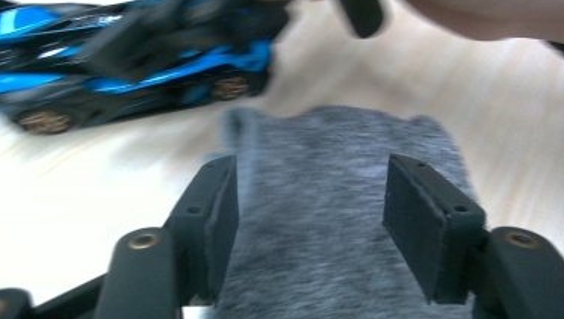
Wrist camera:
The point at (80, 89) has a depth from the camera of 6.0 in.
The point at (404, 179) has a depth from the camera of 3.5 in.
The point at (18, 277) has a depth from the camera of 5.4 in.
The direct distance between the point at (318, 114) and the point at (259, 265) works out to 3.7 in.
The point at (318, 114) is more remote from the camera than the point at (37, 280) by 2.1 in.
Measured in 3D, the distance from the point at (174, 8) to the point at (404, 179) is 3.7 in.
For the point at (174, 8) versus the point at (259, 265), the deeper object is the point at (259, 265).
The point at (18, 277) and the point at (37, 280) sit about 0.3 in from each other.
